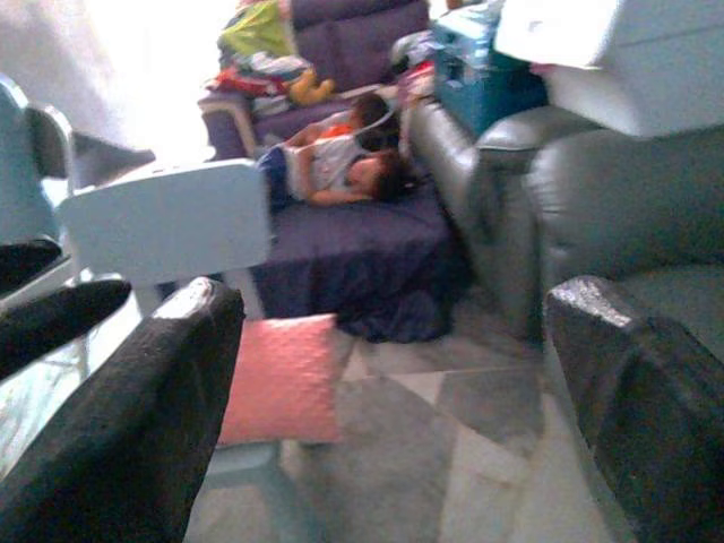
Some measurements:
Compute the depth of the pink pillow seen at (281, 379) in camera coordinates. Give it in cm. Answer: 72.3 cm
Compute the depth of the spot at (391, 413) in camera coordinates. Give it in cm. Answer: 104.8 cm
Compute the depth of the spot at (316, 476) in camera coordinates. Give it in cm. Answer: 94.9 cm
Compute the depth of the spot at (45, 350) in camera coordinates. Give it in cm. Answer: 19.7 cm
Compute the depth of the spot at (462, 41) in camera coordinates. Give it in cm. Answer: 108.0 cm
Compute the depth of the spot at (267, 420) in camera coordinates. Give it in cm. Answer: 67.9 cm
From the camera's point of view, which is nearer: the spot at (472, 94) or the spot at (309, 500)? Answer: the spot at (309, 500)
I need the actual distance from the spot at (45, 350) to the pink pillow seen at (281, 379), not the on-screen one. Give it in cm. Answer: 54.5 cm
